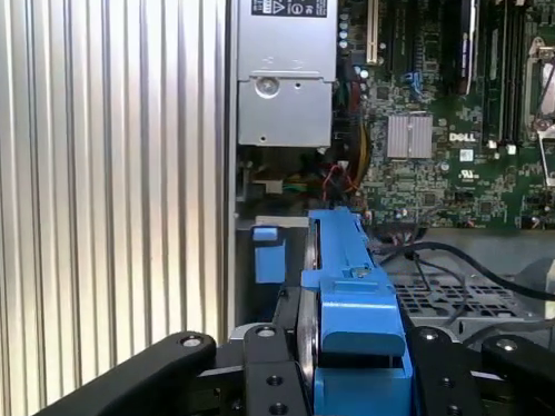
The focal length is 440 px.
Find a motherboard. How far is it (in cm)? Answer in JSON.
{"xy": [504, 70], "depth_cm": 43.8}
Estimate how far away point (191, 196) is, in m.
0.303
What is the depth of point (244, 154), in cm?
32.7
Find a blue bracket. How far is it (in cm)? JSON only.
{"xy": [269, 238], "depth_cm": 31.1}
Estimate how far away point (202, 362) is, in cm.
9.3
